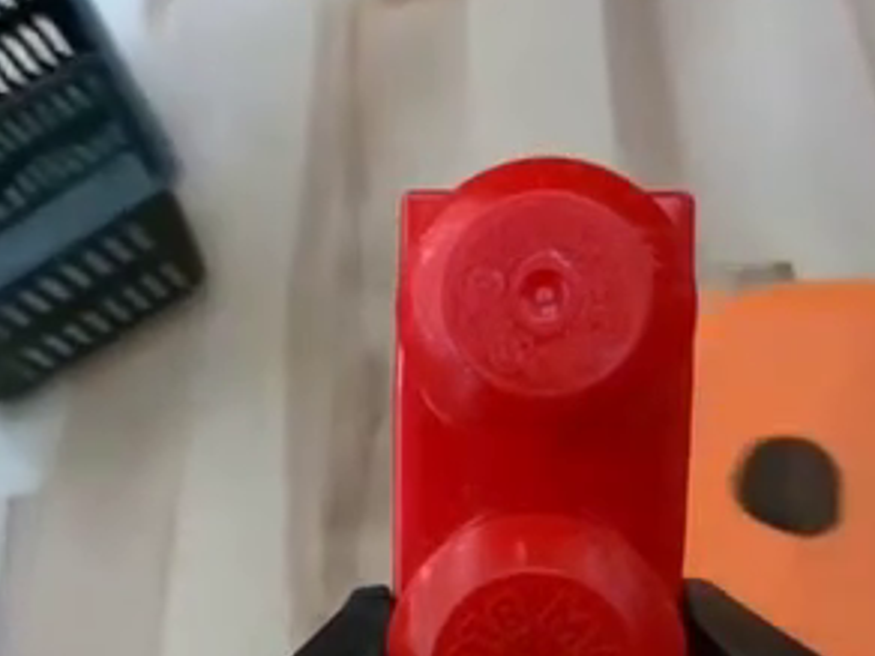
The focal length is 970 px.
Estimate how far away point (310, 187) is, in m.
0.315
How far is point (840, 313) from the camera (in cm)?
16.6
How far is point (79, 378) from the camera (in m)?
0.306
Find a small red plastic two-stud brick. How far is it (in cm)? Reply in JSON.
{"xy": [546, 283], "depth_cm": 8.2}
